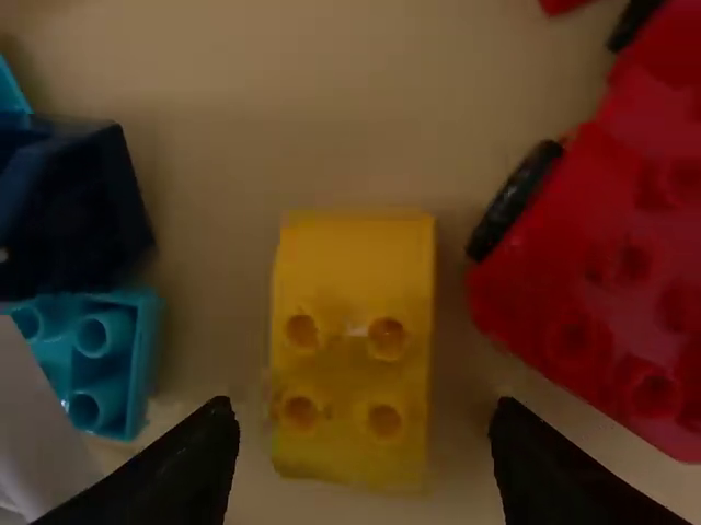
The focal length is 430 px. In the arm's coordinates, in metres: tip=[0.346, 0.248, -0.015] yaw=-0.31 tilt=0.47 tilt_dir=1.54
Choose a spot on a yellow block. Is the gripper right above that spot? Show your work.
Yellow block: pixel (353, 382)
Going straight down, the gripper lands at: (361, 421)
Offset right in the image ≈ 0.000 m
Offset up in the image ≈ 0.013 m
Image right, in the arm's axes = (cos(yaw), sin(yaw)) = (cos(-0.31), sin(-0.31)) = (0.952, -0.305)
Image up, in the arm's axes = (-sin(yaw), cos(yaw)) = (0.305, 0.952)
Move = offset right × image right + offset up × image up = 0.000 × (0.952, -0.305) + 0.013 × (0.305, 0.952) = (0.004, 0.012) m
Goal = tip + move = (0.346, 0.248) + (0.004, 0.012) = (0.350, 0.260) m
Distance to move = √(0.004² + 0.012²) = 0.013 m
Lined up (within 0.02 m)? 0.013 < 0.02, so yes
